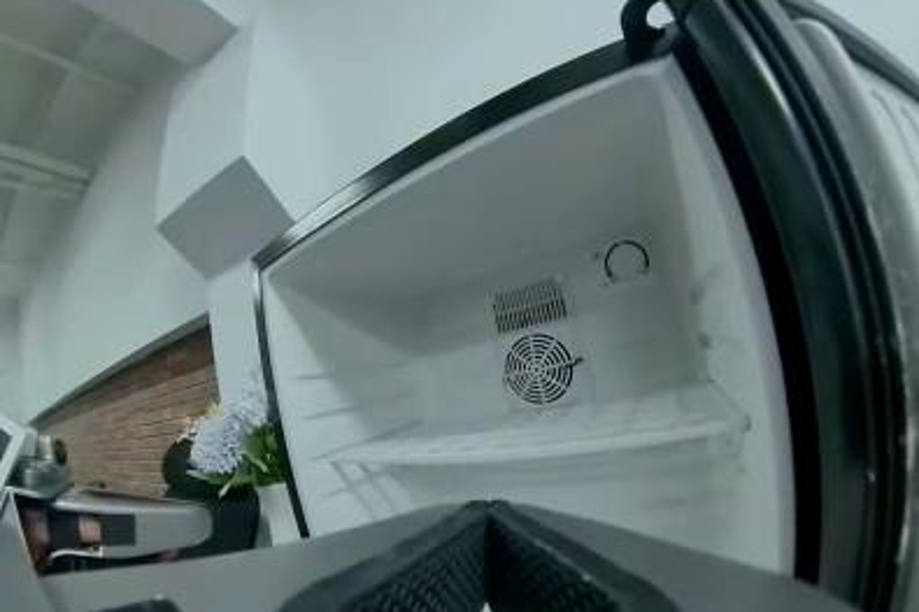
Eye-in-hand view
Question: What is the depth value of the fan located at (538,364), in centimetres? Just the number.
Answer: 39.1

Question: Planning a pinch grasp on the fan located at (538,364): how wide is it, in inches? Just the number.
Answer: 3.1

